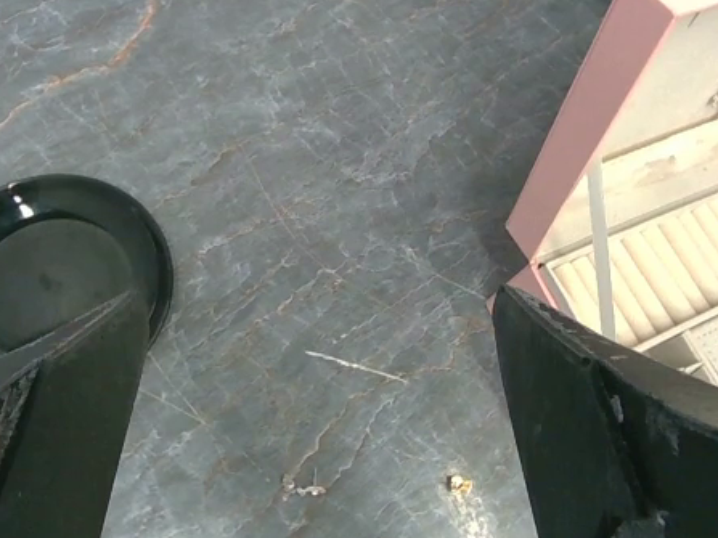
[request] Depth-wise, how much farther is the point at (269, 37) than the point at (87, 391)? No need to be exact. Spell it out.
[reply] thirty-seven centimetres
[request] What depth does the camera see the point at (341, 260) at? No need to be exact. Spell it out.
[reply] forty-three centimetres
[request] How much is the distance from the point at (341, 344) to the point at (87, 391)? No need to be exact. Spell it out.
[reply] thirty centimetres
[request] How distant is the point at (256, 389) from the point at (341, 260)? No need to be exact. Spell it out.
[reply] ten centimetres
